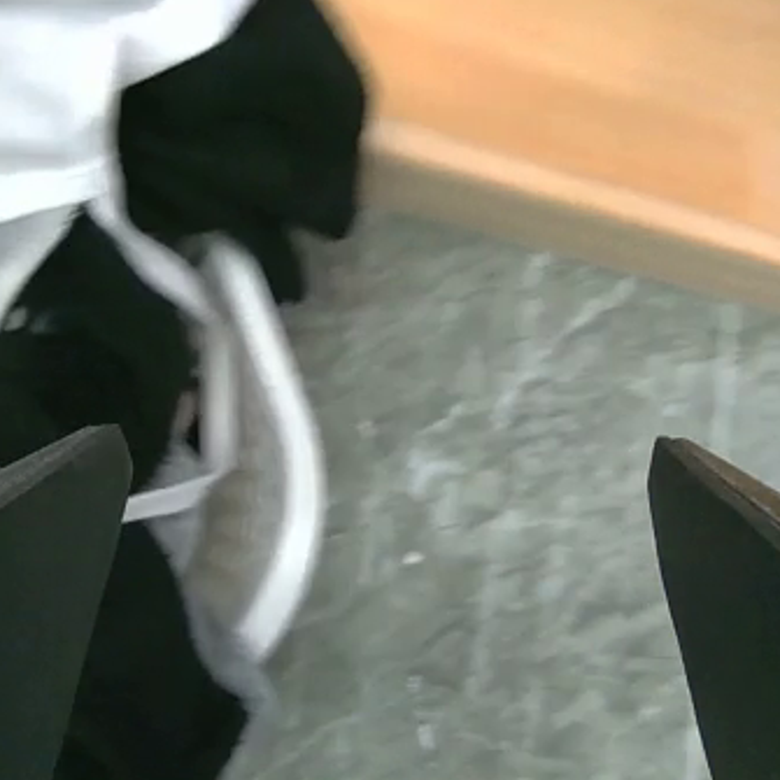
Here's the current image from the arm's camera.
the black garment @ <236, 140> from gripper fingertips: 14.6 centimetres
